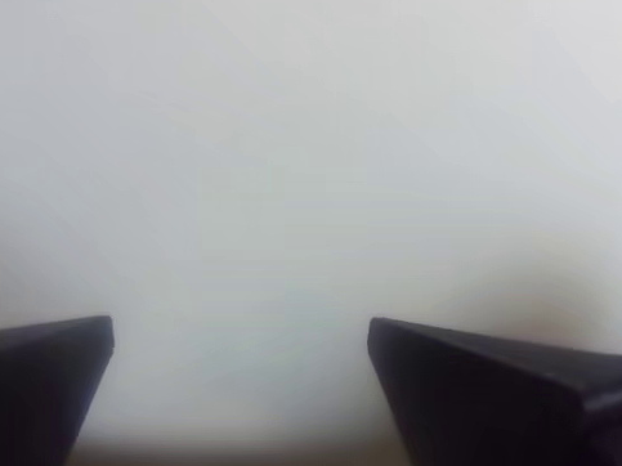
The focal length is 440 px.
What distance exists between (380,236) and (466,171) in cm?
8.6

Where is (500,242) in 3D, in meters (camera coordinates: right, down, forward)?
(0.163, 0.009, 0.355)

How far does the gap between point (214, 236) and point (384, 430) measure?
254mm

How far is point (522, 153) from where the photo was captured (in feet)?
1.090

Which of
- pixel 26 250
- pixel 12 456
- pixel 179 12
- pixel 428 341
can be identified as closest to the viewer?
pixel 12 456

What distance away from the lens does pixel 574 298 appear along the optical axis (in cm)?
38.2

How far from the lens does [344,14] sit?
0.288 m

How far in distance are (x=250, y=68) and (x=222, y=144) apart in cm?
5.8

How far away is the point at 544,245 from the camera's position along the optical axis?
360 millimetres

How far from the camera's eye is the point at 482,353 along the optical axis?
0.070 m

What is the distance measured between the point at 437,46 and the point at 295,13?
0.108 metres

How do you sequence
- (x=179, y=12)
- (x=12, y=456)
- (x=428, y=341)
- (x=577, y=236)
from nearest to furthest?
(x=12, y=456)
(x=428, y=341)
(x=179, y=12)
(x=577, y=236)

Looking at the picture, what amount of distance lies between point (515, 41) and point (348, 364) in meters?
0.304

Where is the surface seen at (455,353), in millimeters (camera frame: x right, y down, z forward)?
(27, 22, 77)

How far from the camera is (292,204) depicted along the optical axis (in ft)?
1.075

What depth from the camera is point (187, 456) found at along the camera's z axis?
0.393 metres

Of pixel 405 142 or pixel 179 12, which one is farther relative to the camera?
pixel 405 142

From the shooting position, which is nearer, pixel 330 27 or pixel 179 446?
pixel 330 27

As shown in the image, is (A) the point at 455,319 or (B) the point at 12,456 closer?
(B) the point at 12,456

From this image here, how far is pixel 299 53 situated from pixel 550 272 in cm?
29.3

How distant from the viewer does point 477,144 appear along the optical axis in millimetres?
327

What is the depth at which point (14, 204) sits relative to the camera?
30.3cm

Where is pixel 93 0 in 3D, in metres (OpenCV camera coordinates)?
(-0.154, -0.171, 0.263)
